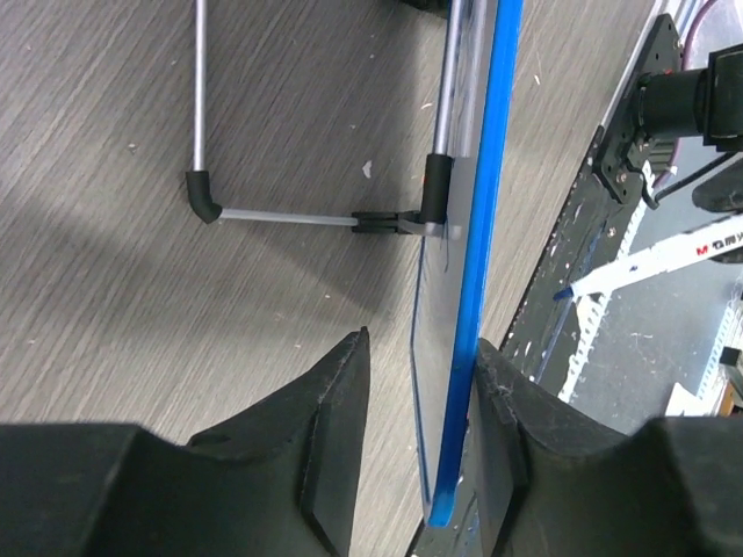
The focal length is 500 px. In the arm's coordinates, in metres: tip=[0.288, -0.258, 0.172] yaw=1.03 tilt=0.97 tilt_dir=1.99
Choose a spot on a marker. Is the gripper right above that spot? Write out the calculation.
Marker: pixel (736, 231)
Where the gripper would land: (415, 341)
Gap right in the image ≈ 0.074 m
Gap up in the image ≈ 0.033 m
Image right, in the arm's axes = (cos(yaw), sin(yaw)) = (cos(1.03), sin(1.03)) = (0.515, 0.857)
Image up, in the arm's axes = (-sin(yaw), cos(yaw)) = (-0.857, 0.515)
Move = gap right * image right + gap up * image up = 0.074 * (0.515, 0.857) + 0.033 * (-0.857, 0.515) = (0.010, 0.080) m
Target = tip + move = (0.288, -0.258) + (0.010, 0.080) = (0.298, -0.178) m
Distance to move = sqrt(0.010^2 + 0.080^2) = 0.081 m
Lined up (within 0.02 m)? 0.081 >= 0.02, so no
